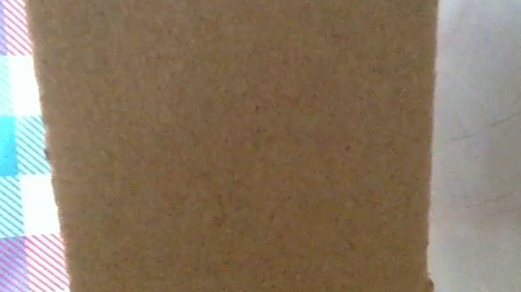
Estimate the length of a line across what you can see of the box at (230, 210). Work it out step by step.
Actual span ≈ 4.3 cm
Opposite edges: (58, 210), (427, 210)
Span in pixels = 427 - 58 = 369 px
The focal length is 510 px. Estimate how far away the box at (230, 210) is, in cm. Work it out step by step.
Distance = focal length * actual span / span in pixels = 510 * 4.3 / 369 = 5.9 cm
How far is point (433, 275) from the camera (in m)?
0.262
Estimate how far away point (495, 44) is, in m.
0.209
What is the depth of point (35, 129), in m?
0.742
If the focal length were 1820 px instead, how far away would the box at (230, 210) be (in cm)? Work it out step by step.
Distance = focal length * actual span / span in pixels = 1820 * 4.3 / 369 = 21.2 cm
